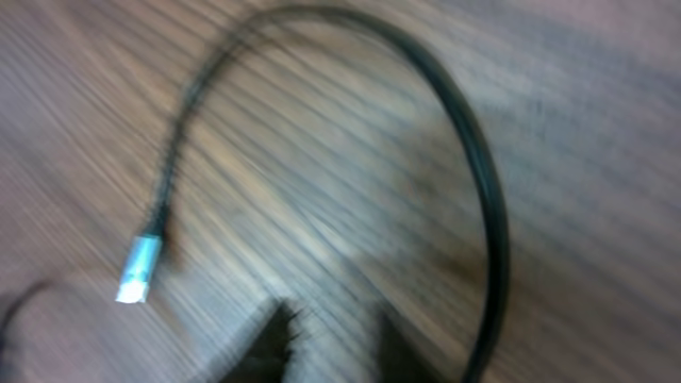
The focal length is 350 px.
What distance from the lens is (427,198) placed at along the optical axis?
0.131 metres

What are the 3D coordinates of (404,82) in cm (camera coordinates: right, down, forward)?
(2.6, -4.1, 13.1)

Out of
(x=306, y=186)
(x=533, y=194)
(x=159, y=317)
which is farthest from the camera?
(x=159, y=317)

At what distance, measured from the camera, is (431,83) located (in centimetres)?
12.8

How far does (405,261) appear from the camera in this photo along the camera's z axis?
0.440 feet

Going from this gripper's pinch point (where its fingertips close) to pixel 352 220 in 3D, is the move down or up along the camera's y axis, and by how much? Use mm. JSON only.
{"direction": "up", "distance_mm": 22}

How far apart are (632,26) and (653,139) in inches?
1.49

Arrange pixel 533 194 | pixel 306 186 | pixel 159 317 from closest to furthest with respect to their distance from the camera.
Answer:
pixel 533 194 < pixel 306 186 < pixel 159 317

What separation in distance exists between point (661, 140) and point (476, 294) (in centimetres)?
7.9

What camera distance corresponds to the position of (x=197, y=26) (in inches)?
5.93

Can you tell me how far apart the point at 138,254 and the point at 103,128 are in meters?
0.066

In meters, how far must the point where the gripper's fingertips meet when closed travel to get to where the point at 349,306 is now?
0.048

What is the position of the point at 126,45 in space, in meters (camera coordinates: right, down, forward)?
(-0.099, -0.068, 0.160)

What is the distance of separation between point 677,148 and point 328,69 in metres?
0.122

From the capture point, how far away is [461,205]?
128 millimetres

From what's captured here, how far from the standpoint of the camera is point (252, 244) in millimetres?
150

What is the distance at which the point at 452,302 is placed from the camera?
0.428ft

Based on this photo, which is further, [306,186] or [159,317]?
[159,317]

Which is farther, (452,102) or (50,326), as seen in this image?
(50,326)

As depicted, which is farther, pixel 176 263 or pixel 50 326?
pixel 50 326

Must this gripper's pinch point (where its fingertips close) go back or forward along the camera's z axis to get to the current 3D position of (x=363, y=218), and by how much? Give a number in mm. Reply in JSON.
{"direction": "forward", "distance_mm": 42}

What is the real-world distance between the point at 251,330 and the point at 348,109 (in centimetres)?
10.4

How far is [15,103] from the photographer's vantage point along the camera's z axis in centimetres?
17.9

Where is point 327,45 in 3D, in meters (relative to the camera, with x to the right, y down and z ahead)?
(-0.004, -0.058, 0.137)

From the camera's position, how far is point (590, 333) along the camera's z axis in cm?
12.0

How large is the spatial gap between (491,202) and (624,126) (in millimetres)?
49

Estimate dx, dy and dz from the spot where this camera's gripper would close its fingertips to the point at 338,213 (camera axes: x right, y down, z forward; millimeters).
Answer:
(1, -25, 45)
